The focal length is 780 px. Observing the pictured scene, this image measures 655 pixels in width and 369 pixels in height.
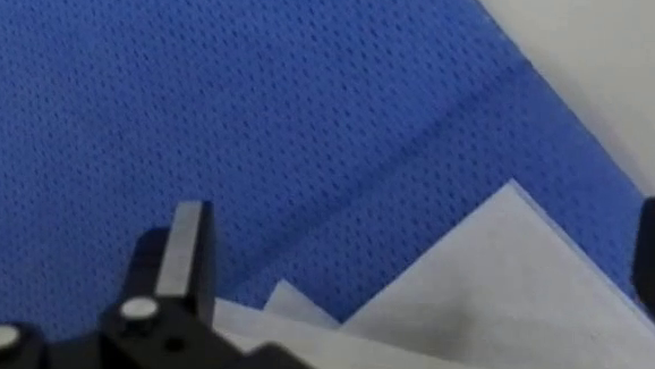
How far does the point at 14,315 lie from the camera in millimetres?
268

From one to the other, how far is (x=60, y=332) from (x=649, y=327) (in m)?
0.181

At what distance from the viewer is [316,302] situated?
0.232 metres

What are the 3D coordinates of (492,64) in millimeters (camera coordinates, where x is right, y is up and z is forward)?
(46, 34, 222)

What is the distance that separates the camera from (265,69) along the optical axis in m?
0.235

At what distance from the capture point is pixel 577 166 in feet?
0.705

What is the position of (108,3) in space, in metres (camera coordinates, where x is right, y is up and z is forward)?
(-0.073, 0.060, 0.248)

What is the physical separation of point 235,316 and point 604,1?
0.456ft

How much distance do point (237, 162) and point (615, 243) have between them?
10.9 centimetres

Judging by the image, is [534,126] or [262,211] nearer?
[534,126]

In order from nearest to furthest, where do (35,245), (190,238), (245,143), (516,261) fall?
(190,238), (516,261), (245,143), (35,245)

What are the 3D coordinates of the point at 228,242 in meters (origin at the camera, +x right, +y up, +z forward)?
(-0.031, -0.018, 0.243)

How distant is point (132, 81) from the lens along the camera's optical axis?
0.248m

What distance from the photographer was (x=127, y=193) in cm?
25.1

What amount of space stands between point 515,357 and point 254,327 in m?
0.074

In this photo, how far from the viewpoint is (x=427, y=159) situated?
0.227 m

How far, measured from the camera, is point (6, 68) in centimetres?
26.4

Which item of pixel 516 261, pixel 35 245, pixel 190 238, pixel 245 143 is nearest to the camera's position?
pixel 190 238

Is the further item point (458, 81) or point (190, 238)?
point (458, 81)

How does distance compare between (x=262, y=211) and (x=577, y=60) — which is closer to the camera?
(x=577, y=60)

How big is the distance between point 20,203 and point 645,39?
0.669 ft

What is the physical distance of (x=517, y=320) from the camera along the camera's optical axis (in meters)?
0.215
